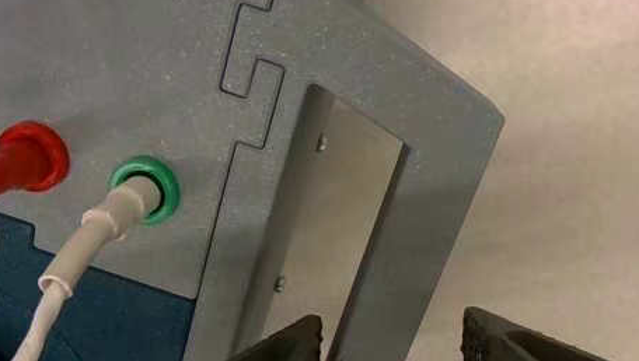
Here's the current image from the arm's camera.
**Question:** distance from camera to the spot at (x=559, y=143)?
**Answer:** 18.5 cm.

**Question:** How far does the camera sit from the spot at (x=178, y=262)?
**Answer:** The camera is 12.9 cm from the spot at (x=178, y=262).

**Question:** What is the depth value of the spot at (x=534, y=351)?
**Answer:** Close to 10.5 cm.

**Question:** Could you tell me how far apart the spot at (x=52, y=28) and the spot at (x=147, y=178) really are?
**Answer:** About 3.3 cm apart.

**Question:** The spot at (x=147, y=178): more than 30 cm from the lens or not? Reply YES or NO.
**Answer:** NO

